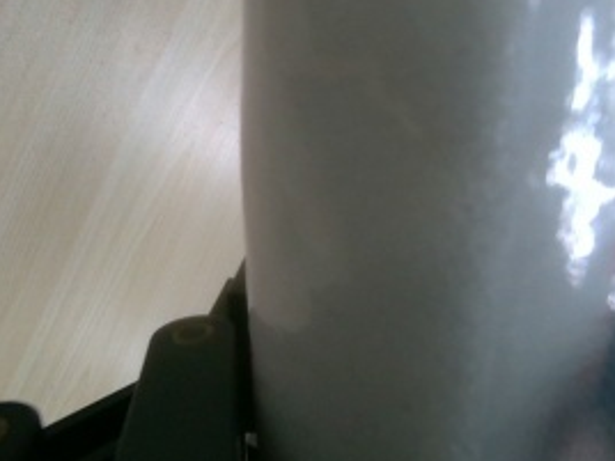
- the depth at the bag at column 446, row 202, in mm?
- Around 57 mm.
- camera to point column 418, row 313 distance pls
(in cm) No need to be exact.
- It's 6 cm away.
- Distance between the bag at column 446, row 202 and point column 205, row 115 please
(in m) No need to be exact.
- 0.28 m or so.
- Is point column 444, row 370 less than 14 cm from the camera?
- yes
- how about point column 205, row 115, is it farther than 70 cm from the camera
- no
